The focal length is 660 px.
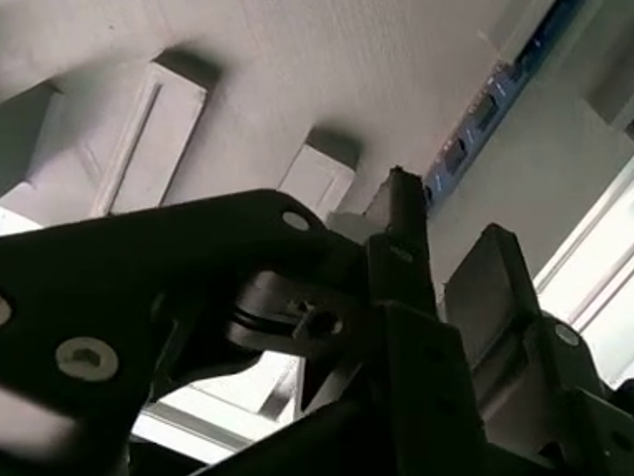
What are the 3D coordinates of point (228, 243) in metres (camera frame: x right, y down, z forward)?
(-0.013, 0.001, 0.101)

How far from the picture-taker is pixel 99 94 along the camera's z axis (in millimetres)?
206

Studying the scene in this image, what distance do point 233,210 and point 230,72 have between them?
0.327 feet

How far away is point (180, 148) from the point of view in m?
0.20

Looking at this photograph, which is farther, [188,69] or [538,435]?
[188,69]

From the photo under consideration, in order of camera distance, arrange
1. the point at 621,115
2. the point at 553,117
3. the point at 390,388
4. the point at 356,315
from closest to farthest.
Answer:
1. the point at 390,388
2. the point at 356,315
3. the point at 621,115
4. the point at 553,117

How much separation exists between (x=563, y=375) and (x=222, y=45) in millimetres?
136

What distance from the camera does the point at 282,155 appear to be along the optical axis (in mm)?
208

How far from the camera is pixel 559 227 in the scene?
0.686 ft

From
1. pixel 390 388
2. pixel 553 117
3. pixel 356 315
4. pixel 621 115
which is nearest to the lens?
pixel 390 388

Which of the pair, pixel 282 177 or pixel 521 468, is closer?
pixel 521 468

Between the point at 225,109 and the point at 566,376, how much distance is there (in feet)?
0.44

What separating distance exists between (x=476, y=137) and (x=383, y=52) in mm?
36

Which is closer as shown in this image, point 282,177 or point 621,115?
point 621,115

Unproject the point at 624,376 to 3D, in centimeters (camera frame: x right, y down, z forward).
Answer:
(12.0, 5.4, 24.2)

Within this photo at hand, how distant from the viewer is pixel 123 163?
0.664 feet

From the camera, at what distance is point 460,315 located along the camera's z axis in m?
0.14

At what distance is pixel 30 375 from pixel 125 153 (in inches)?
5.46

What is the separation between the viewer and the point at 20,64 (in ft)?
0.67

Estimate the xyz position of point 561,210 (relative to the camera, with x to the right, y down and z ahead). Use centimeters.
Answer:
(7.9, -0.9, 20.7)

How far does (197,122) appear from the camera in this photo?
20.1 cm

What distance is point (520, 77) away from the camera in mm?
172

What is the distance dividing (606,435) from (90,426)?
0.219 feet
